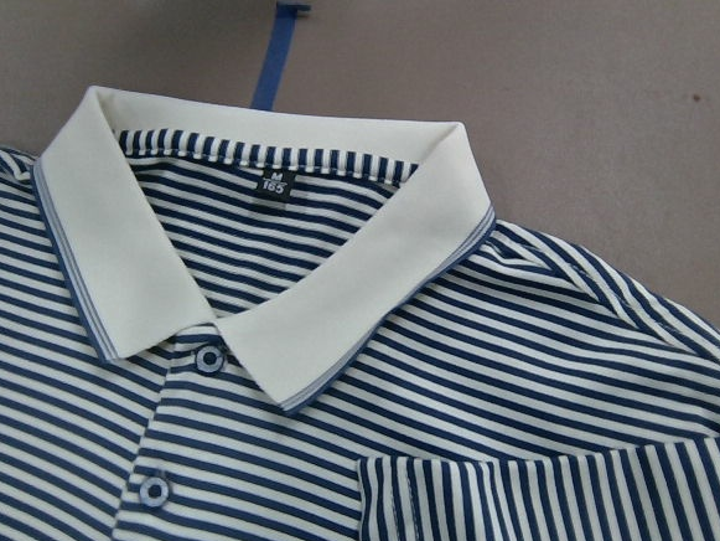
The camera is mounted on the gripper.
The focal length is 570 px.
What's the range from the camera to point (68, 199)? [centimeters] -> About 23.3cm
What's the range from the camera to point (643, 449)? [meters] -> About 0.202m
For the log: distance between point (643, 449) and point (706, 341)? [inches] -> About 1.8in
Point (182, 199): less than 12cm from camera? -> Nope
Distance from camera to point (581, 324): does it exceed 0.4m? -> Nope
